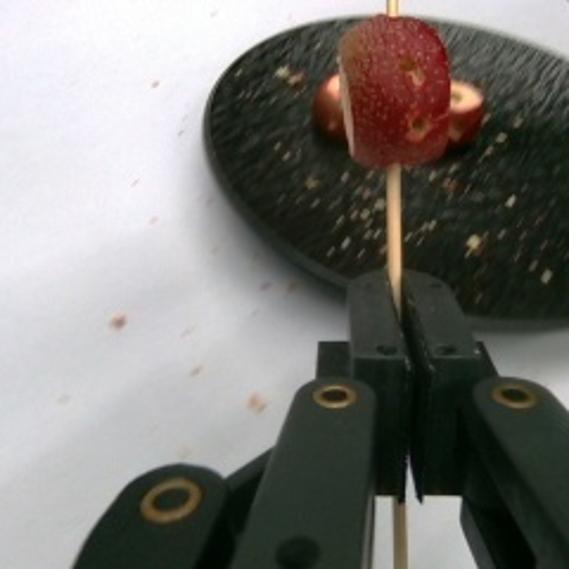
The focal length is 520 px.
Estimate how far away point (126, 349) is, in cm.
16.3
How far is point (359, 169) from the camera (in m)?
0.219
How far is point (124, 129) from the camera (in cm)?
23.2
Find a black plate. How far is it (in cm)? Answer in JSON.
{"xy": [553, 224], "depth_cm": 20.9}
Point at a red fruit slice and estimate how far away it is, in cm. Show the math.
Location: (392, 50)
Opposite edges: (342, 91), (449, 91)
Span in the image = 449 - 342 = 107 px
Physical span ≈ 1.8 cm
Depth = focal length * physical span / span in the image = 520 * 1.8 / 107 = 8.7 cm
